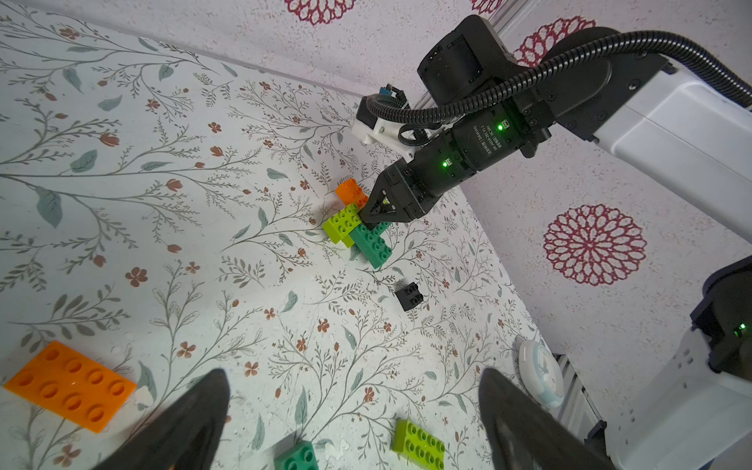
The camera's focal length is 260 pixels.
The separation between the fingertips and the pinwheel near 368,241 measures 0.293 meters.
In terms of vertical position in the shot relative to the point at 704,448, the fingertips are further up.
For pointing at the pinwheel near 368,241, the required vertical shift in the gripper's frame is down.
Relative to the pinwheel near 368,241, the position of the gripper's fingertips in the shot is lower.
